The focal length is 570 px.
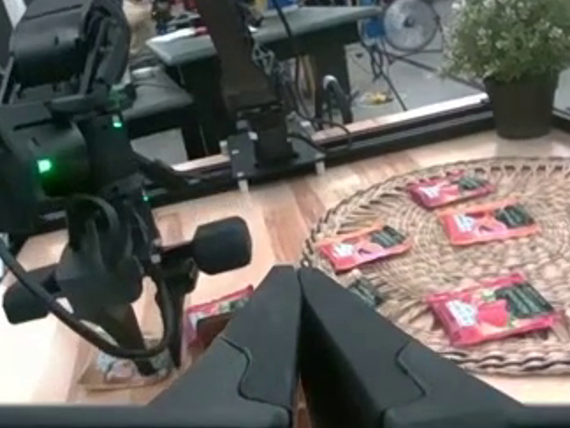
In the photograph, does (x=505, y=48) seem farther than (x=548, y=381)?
Yes

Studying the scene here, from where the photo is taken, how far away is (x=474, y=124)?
80.7 cm

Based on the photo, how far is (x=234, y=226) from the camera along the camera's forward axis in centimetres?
43.9

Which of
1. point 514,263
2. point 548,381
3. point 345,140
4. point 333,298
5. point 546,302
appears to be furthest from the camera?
point 345,140

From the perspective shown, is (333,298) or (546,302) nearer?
(333,298)

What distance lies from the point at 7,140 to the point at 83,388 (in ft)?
0.714

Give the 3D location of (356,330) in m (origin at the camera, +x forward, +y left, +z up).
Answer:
(0.080, -0.010, -0.016)

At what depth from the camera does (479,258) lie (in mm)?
503

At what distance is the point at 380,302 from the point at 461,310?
65 mm

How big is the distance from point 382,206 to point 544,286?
8.27 inches

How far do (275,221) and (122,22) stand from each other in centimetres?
31.9

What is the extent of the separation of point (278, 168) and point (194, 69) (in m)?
0.443

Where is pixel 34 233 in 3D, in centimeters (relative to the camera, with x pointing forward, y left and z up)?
(75.6, 34.1, -2.6)

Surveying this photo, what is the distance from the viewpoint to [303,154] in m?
0.780

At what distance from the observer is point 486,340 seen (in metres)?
0.404

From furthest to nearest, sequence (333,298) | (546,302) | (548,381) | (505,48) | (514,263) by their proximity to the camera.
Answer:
1. (505,48)
2. (514,263)
3. (546,302)
4. (548,381)
5. (333,298)

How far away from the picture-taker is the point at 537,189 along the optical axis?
1.976ft

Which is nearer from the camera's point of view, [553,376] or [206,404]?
[206,404]

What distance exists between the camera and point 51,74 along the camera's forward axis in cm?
37.0

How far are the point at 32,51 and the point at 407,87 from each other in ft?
11.108

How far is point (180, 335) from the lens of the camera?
45.3 cm

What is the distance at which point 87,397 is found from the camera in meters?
0.436

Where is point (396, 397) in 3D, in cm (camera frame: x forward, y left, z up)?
(6.3, -1.2, -1.9)
